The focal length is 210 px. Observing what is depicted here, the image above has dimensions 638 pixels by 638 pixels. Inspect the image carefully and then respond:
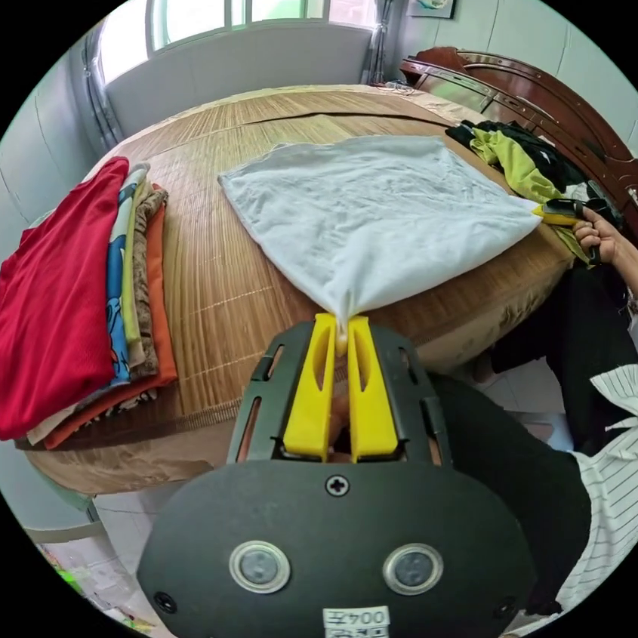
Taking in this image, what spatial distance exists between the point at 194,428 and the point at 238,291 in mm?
174

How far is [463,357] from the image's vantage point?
314 millimetres

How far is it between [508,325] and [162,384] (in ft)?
1.92

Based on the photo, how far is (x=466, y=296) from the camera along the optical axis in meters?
0.26

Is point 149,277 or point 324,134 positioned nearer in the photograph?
point 149,277

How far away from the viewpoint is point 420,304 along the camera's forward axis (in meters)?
0.26

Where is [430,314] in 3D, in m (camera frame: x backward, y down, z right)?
(-0.252, -0.006, 0.144)

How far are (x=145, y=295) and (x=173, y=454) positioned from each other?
204 millimetres

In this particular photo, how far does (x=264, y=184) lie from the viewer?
0.34m

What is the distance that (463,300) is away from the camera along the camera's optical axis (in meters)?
0.26

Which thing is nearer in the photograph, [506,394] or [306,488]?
[306,488]

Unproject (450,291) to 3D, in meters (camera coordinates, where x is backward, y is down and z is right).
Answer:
(-0.265, -0.040, 0.186)

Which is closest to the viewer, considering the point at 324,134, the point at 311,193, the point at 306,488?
the point at 306,488

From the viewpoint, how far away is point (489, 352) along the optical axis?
0.73 meters

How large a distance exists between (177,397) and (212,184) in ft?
1.43

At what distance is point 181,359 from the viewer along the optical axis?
22.9 centimetres

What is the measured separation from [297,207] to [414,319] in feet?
0.79

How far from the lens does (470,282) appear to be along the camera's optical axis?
0.27 metres

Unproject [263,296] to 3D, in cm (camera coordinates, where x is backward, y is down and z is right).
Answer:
(-26.4, -2.8, -7.1)

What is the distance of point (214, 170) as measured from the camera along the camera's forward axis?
423 millimetres

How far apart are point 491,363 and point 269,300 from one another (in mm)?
952

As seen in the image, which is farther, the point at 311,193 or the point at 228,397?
the point at 311,193

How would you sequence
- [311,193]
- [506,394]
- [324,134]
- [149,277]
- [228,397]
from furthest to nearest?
[506,394] → [324,134] → [311,193] → [149,277] → [228,397]
